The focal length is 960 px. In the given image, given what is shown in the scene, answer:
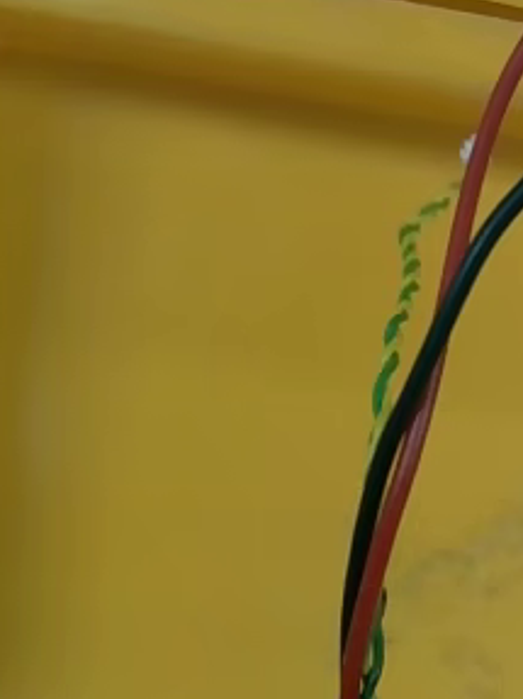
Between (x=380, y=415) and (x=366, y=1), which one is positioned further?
(x=380, y=415)

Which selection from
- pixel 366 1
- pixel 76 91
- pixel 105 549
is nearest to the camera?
pixel 366 1

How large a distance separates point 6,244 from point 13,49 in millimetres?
54

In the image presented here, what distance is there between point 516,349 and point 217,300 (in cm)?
8.7

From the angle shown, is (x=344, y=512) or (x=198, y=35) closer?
(x=198, y=35)

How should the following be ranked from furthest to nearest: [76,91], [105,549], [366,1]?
[105,549], [76,91], [366,1]

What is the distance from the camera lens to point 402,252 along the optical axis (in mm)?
271

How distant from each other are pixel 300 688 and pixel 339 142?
0.546 ft

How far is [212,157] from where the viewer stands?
0.272 metres

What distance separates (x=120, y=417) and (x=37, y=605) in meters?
0.066

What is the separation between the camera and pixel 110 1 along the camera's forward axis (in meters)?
0.204

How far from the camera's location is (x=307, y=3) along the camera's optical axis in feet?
0.653

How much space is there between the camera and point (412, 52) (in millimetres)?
199

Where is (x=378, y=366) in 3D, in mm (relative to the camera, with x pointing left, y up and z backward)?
(-34, -5, -278)

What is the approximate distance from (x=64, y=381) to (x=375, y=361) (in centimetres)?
9.1

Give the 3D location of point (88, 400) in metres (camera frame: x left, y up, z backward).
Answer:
(0.050, -0.015, -0.290)

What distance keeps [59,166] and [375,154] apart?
8.9 centimetres

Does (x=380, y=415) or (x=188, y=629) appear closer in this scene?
(x=380, y=415)

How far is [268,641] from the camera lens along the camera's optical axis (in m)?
0.298

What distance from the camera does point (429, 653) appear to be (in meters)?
0.293

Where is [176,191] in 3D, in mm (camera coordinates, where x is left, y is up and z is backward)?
(23, 45, -275)

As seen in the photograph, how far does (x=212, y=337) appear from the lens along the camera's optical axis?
0.924ft

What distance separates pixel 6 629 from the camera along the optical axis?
12.07 inches
